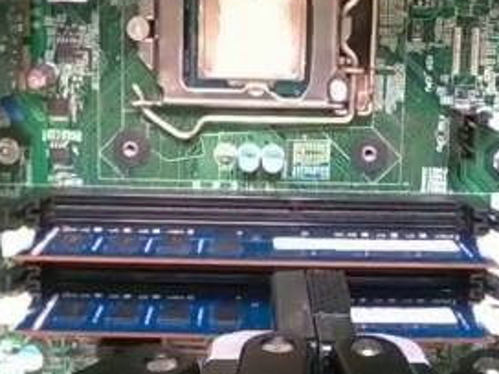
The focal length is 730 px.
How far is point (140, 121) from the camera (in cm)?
22.7
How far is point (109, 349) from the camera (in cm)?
22.6
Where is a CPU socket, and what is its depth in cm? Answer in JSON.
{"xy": [261, 37], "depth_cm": 22.0}
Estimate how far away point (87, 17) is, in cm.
22.4
